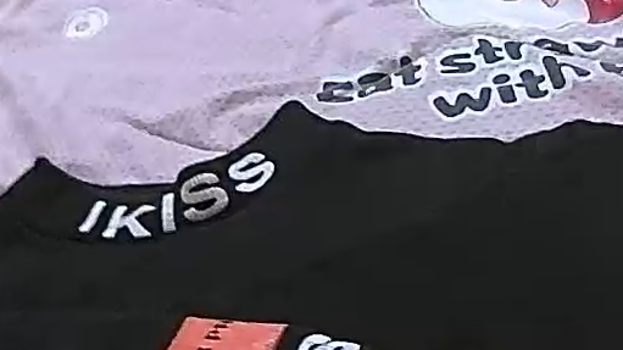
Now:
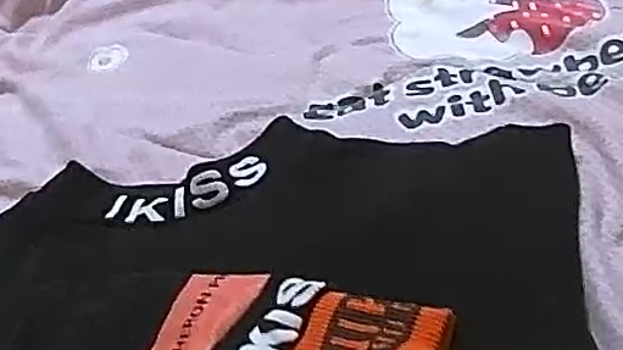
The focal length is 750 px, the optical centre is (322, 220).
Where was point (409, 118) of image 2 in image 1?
[447, 104]
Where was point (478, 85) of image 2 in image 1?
[529, 63]
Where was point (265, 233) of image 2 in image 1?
[275, 260]
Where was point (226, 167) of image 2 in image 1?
[225, 167]
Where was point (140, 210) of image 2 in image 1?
[122, 221]
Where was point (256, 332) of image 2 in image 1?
out of view
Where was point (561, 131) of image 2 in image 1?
out of view
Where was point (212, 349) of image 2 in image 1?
out of view
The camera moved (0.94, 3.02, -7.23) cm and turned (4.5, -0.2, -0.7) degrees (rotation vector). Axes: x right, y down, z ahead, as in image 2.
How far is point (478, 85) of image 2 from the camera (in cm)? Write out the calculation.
Match in image 1: (529, 63)
Lens distortion: too large to triangulate
Depth by eye ≈ 40.9 cm
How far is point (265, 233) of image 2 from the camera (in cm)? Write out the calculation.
Match in image 1: (275, 260)
Lens distortion: small
With the camera's turn undone = (275, 260) rotated by (-4.5, 0.2, 0.7) degrees = (276, 319)
Parallax in y = 319 - 233 = 86 px
Pixels from centre = 319 - 220 = 99 px
Depth = (focal length × move down - pixels from centre × move ahead) / parallax = (750 × 3.02 - 99 × (-7.23)) / 86 = (2265 - (-715.77)) / 86 = 2980.77 / 86 = 34.7 cm
